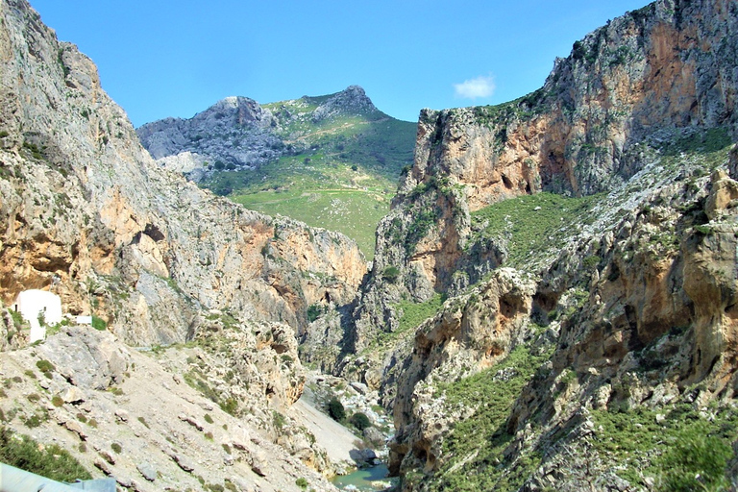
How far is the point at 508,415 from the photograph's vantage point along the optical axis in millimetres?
44281

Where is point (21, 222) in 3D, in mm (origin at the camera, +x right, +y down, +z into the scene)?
(-16697, -1132, 35125)

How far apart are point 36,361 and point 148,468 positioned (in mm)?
6611

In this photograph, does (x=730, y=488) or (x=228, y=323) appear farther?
(x=228, y=323)

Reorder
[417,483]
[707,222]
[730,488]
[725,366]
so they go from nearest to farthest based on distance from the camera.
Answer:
[730,488]
[725,366]
[707,222]
[417,483]

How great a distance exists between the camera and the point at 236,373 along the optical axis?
56906 mm

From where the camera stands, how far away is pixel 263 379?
61.7 metres

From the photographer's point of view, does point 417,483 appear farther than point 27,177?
Yes

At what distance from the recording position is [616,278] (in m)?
36.9

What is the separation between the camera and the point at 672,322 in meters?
30.8

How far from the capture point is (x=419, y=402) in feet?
186

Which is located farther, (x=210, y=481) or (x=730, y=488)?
(x=210, y=481)

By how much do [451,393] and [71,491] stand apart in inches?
1954

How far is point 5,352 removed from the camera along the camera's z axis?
29766 millimetres

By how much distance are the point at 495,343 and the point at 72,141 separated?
158 ft

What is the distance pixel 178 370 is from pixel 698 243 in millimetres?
34589

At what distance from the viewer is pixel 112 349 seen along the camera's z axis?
38.4 m

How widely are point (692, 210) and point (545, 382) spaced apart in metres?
11.8

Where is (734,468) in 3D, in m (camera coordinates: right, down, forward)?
(8.71, 5.30, 17.41)

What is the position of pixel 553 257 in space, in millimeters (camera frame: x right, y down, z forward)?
(18209, 1088, 71938)

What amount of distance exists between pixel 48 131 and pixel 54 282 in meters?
31.9

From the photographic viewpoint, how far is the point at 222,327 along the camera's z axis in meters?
61.6

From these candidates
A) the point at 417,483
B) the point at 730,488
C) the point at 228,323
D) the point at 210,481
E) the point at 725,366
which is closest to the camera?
the point at 730,488
